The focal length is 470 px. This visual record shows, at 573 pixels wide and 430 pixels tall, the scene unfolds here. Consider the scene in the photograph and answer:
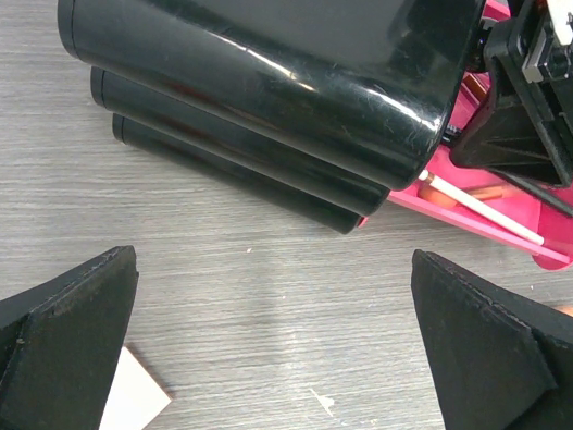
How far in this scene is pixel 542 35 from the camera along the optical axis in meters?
0.20

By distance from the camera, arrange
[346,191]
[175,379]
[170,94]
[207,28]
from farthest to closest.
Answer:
[175,379] → [346,191] → [170,94] → [207,28]

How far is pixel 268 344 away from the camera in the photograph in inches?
14.11

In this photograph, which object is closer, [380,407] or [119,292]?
[119,292]

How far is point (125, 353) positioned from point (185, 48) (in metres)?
0.23

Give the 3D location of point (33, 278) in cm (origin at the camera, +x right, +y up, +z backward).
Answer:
(-18.9, -4.7, -34.8)

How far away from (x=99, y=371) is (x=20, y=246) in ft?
0.92

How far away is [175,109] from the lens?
0.27 meters

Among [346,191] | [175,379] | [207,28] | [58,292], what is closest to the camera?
[58,292]

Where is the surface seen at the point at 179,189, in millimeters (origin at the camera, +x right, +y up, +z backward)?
(-86, 20, -377)

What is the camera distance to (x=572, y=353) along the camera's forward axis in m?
0.07

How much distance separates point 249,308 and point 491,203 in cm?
19.8

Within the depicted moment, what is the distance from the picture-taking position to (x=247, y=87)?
0.21m

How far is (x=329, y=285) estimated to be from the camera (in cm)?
37.5

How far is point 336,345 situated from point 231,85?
0.753ft

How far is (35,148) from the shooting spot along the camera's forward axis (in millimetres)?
370

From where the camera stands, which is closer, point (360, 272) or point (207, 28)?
point (207, 28)

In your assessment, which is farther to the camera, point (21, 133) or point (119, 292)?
point (21, 133)

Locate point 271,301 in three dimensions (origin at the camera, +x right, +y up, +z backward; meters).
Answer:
(-0.012, -0.066, -0.366)

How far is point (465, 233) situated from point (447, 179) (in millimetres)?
82

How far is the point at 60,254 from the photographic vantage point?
0.35 meters

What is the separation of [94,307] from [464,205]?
272 millimetres

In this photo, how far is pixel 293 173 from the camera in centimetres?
29.5
